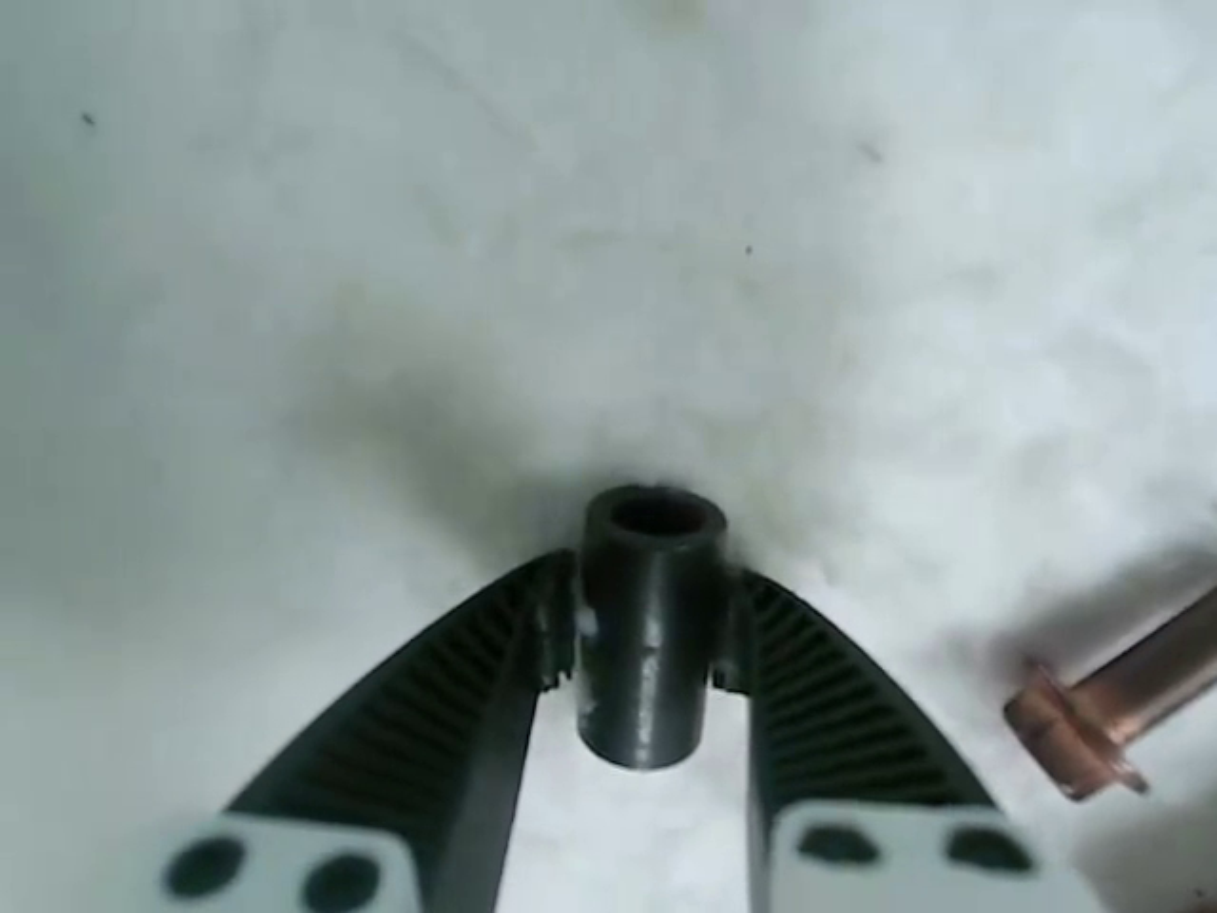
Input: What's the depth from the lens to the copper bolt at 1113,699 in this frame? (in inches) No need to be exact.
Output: 4 in
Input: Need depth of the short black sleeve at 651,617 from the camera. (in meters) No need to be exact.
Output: 0.11 m
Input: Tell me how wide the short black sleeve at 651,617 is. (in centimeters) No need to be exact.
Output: 2 cm
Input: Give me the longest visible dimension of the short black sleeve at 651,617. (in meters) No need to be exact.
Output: 0.04 m
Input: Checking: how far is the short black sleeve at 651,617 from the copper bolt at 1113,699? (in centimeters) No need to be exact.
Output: 6 cm
